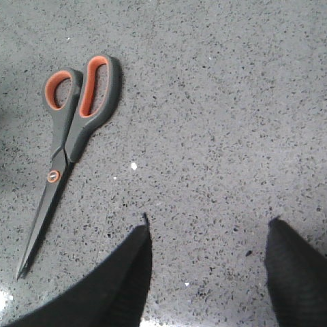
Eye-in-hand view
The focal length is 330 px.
Distance from the claw tips to the scissors at (69, 143) is estimated at 8.3 inches.
